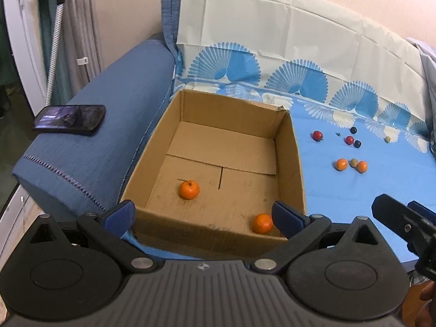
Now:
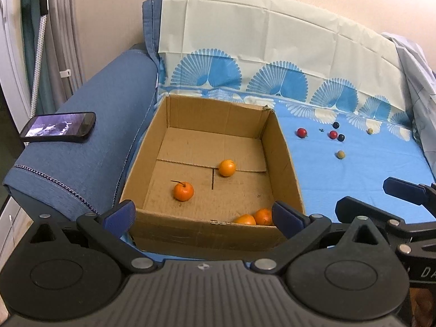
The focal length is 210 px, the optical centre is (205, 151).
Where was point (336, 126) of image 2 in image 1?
[354, 132]
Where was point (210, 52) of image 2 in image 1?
[229, 46]
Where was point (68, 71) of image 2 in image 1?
[86, 59]
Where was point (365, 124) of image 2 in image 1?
[383, 132]
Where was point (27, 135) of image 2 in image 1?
[37, 126]
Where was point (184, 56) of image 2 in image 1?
[203, 49]
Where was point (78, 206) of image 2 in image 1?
[82, 200]
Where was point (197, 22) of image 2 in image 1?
[217, 15]
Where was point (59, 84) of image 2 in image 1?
[76, 71]
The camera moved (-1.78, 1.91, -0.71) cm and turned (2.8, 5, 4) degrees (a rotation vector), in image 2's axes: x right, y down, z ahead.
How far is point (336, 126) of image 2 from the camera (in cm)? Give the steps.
Same point in image 1: (354, 132)
Lens distortion: too large to triangulate
Depth ≈ 70.4 cm
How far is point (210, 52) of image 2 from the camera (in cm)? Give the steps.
Same point in image 1: (229, 46)
Lens distortion: too large to triangulate
Depth ≈ 71.9 cm
